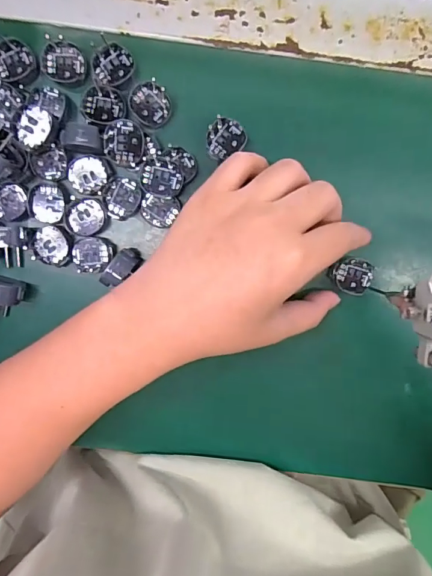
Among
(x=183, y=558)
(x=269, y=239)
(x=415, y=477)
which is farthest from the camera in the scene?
(x=415, y=477)

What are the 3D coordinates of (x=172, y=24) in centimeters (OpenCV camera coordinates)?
(-2.9, -17.5, 27.6)

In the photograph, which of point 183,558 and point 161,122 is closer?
point 183,558

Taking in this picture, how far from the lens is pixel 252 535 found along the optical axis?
0.28m

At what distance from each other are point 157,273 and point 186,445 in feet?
0.54

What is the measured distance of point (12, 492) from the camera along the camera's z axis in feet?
0.87

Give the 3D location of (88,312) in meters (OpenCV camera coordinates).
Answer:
(-0.075, 0.015, 0.243)

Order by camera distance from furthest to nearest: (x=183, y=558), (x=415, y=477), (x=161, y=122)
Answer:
(x=415, y=477) > (x=161, y=122) > (x=183, y=558)

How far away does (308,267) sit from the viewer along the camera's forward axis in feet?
0.75

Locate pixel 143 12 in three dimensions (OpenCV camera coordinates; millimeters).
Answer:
(-48, -183, 275)

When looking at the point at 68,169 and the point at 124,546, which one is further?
the point at 68,169

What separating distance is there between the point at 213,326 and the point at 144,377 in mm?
48

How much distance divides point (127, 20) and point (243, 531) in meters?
0.35

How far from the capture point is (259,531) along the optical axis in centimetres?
28.7

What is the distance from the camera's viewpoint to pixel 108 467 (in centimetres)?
32.5

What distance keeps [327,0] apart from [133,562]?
1.220 ft

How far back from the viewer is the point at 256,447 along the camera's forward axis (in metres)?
0.35

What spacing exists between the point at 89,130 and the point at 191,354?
15.8 cm

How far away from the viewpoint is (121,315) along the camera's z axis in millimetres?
236

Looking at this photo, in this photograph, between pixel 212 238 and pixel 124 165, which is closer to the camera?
pixel 212 238

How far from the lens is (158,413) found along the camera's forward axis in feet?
1.06

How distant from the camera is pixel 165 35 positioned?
10.86 inches

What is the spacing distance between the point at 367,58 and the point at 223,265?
0.18 metres
